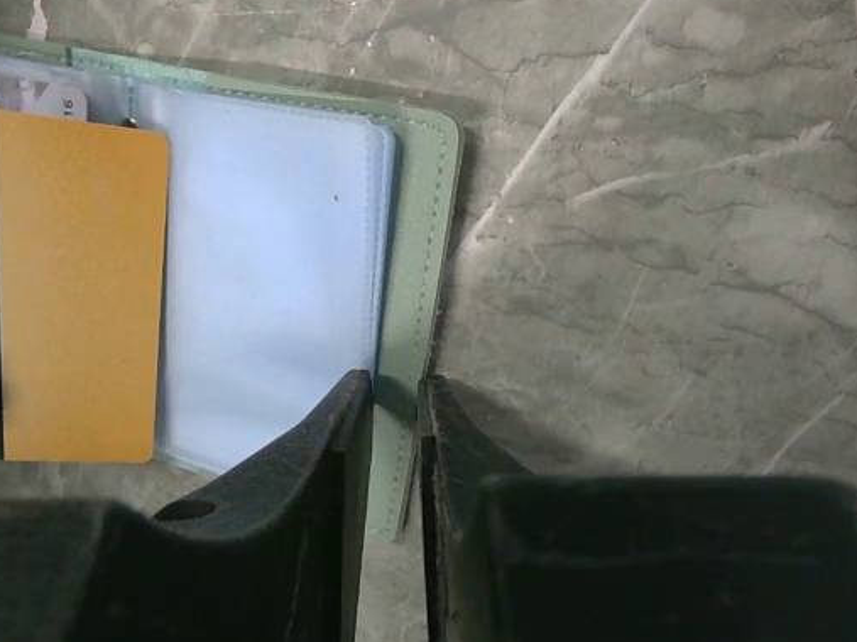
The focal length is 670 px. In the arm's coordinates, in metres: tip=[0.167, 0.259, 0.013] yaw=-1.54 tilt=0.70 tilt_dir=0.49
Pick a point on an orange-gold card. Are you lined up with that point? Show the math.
Orange-gold card: at (31, 218)
Spot straight below the gripper: (408, 382)
Gap right in the picture ≈ -0.081 m
Gap up in the picture ≈ 0.036 m
Picture right, in the arm's axes = (cos(yaw), sin(yaw)) = (cos(-1.54), sin(-1.54)) = (0.031, -1.000)
Picture up, in the arm's axes = (-sin(yaw), cos(yaw)) = (1.000, 0.031)
Move = gap right × picture right + gap up × picture up = -0.081 × (0.031, -1.000) + 0.036 × (1.000, 0.031) = (0.033, 0.082) m
Goal = tip + move = (0.167, 0.259) + (0.033, 0.082) = (0.200, 0.341) m
Distance to move = √(0.033² + 0.082²) = 0.088 m
Lined up (within 0.02 m)? 0.088 ≥ 0.02, so no
